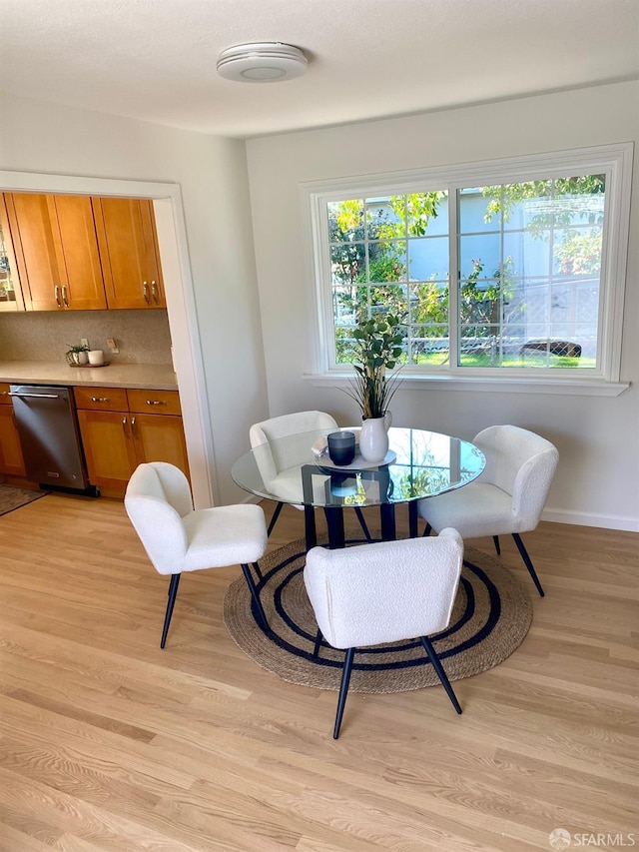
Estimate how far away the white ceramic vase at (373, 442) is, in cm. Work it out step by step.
Edge pixels: (380, 417), (375, 465)
Actual size ≈ 21.0 cm
Size in the image = √((380 − 375)² + (465 − 417)²) = 48 px
Focal length ≈ 600 px
Depth = focal length × actual size / size in the image = 600 × 21.0 / 48 = 262.5 cm
